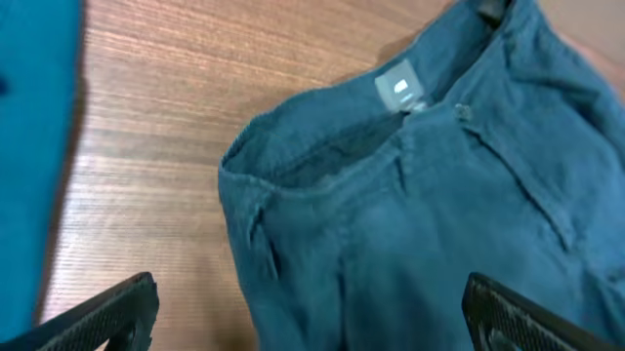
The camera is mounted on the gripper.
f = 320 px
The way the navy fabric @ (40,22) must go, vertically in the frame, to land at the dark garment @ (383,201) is down.
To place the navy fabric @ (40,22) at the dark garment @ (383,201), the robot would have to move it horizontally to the right in the image.
